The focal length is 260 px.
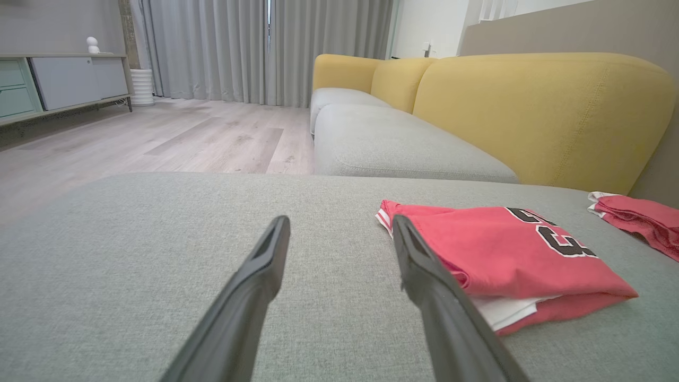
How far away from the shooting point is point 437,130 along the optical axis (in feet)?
3.462

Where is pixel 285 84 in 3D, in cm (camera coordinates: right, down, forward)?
(-71.7, -156.6, 342.8)

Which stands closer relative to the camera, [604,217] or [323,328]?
[323,328]

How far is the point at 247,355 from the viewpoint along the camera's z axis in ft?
0.209

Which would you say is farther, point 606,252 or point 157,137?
point 157,137

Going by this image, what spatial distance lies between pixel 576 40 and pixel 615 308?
114.4 centimetres

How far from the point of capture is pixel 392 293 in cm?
22.3

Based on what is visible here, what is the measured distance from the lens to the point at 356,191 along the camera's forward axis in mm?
397

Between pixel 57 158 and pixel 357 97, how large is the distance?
186.2cm

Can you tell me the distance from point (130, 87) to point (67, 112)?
555 mm

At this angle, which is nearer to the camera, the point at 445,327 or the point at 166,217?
the point at 445,327

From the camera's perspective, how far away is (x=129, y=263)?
0.227 metres

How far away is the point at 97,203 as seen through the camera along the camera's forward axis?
32.1cm

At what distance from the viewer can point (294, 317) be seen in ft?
0.642

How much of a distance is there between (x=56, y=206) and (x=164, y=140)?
1.715 metres

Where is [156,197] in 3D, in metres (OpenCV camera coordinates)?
(-0.244, -0.006, 0.340)

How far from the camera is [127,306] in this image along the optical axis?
0.621 feet
